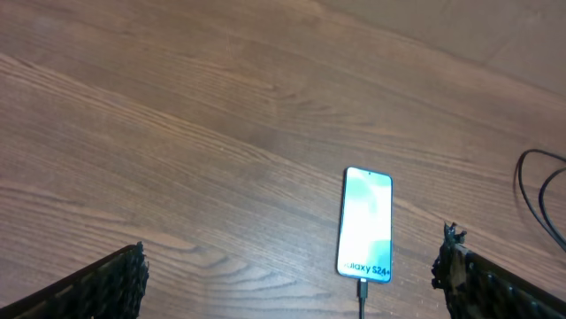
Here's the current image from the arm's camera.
closest between point (125, 231) and point (366, 124) ... Point (125, 231).
more distant: point (117, 18) or point (141, 124) ... Point (117, 18).
lens-to-point (111, 65) distance ... 454 millimetres.
Euclidean point (71, 128)–point (366, 124) ... 451 millimetres.
dist point (111, 65) to point (426, 232) ... 554 millimetres.
point (426, 232) range from camera ... 428 millimetres.
point (71, 128) z-depth ... 399 millimetres.
